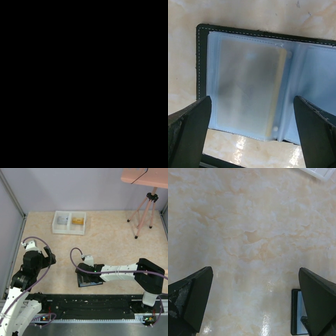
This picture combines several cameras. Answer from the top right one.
Input: Looking at the gripper, is the card holder seen at (332,74) off to its left or its right?
Output: Right.
Input: How far apart sideways are the gripper tips and the credit cards seen at (247,78), and in what direction?
Output: Left by 0.4 centimetres.
Input: Ignoring left-right and up-down, how far ahead of the fingers along the gripper's axis is the card holder seen at (332,74)?
Output: 0.6 centimetres.
Input: How far does the camera sit from the credit cards seen at (247,78)?
Output: 14.5 centimetres.
